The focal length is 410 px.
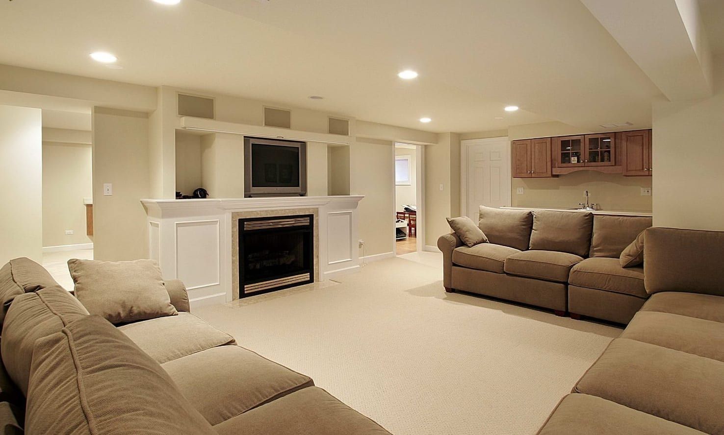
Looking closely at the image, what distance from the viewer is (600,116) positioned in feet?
15.5

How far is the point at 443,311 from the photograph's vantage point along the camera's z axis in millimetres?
4098

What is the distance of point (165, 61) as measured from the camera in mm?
3352

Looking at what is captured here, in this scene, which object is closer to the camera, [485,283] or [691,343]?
[691,343]

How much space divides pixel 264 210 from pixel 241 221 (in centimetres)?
31

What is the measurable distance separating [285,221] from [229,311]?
1295 millimetres

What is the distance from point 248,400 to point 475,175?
6760 millimetres

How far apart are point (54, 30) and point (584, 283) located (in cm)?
451

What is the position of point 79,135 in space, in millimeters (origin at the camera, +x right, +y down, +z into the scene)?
(-5217, -1507, 7637)

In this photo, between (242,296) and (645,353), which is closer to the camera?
(645,353)

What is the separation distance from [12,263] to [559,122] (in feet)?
21.5

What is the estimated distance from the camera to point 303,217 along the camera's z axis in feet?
17.0

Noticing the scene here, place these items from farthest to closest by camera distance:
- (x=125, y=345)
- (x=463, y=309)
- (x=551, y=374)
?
(x=463, y=309) > (x=551, y=374) > (x=125, y=345)

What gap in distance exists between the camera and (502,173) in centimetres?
721

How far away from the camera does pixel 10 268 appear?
1776 mm

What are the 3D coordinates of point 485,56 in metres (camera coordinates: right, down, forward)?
(0.73, -0.95, 2.45)

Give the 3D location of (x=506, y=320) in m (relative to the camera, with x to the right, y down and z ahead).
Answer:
(1.34, 0.95, 3.82)

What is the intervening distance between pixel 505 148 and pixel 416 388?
5608 mm

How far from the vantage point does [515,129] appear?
6.79m

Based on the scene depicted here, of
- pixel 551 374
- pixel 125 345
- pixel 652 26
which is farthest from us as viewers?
pixel 551 374

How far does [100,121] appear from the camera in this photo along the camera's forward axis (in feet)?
13.5

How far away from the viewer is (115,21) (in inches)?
101

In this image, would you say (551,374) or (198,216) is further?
(198,216)
